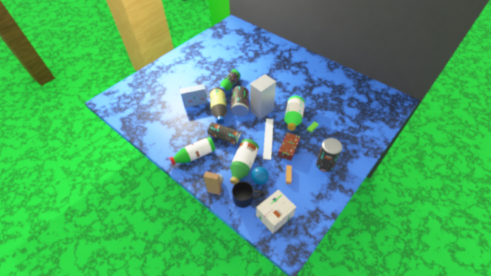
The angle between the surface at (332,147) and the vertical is 89°.
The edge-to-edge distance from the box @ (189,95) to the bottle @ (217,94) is 13 millimetres.
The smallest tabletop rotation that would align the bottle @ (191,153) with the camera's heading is 62°.
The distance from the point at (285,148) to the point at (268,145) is 76 millimetres.
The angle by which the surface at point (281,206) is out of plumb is 90°.
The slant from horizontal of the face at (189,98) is 90°.
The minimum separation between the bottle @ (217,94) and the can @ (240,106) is 15 millimetres.
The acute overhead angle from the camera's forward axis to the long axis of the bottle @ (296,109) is 15°.
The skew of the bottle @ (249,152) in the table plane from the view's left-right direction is 70°.
